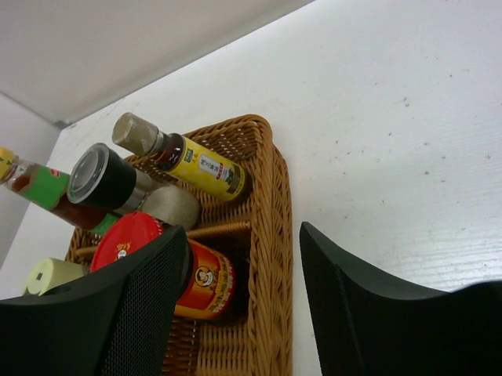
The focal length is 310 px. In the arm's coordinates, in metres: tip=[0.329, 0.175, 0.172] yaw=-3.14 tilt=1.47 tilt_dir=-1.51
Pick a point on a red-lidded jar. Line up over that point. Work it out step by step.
Red-lidded jar: pixel (213, 291)
Going straight down, the gripper lands at: (342, 297)
Offset right in the image ≈ -0.076 m
Offset up in the image ≈ -0.002 m
Image right, in the arm's axes = (cos(yaw), sin(yaw)) = (cos(-3.14), sin(-3.14)) = (-1.000, -0.002)
Image up, in the arm's axes = (-sin(yaw), cos(yaw)) = (0.002, -1.000)
Move = offset right * image right + offset up * image up = -0.076 * (-1.000, -0.002) + (-0.002) * (0.002, -1.000) = (0.076, 0.002) m
Goal = tip + move = (0.329, 0.175) + (0.076, 0.002) = (0.405, 0.177) m
Length of the move = sqrt(0.076^2 + 0.002^2) = 0.076 m
Already lined up (within 0.02 m)? 0.076 >= 0.02, so no
